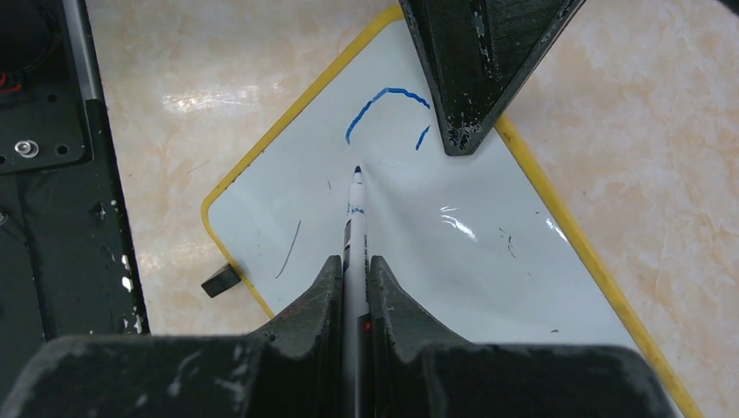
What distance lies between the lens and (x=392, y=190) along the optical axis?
0.187 m

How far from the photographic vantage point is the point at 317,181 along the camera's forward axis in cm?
20.7

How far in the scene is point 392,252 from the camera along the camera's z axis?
0.662 ft

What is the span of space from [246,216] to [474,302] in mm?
151

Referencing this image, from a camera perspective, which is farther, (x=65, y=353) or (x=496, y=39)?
(x=496, y=39)

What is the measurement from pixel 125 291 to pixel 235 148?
13.8 centimetres

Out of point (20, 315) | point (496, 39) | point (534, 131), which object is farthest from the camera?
point (534, 131)

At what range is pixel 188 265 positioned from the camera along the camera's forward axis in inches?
11.65

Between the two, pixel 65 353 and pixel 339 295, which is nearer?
pixel 65 353

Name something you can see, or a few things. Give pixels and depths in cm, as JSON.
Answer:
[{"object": "whiteboard", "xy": [488, 252], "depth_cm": 17.6}, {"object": "white marker", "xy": [355, 218], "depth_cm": 15.4}]

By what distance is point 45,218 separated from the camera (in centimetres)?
27.7

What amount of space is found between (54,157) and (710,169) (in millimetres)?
598

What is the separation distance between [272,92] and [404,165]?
0.611 ft

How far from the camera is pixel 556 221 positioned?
156 mm

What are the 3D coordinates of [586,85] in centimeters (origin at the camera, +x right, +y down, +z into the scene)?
(21.3, -12.4, 36.8)

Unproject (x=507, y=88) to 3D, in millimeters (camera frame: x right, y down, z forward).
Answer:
(51, -45, 138)

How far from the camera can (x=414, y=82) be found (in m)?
0.162

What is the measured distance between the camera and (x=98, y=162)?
11.34 inches
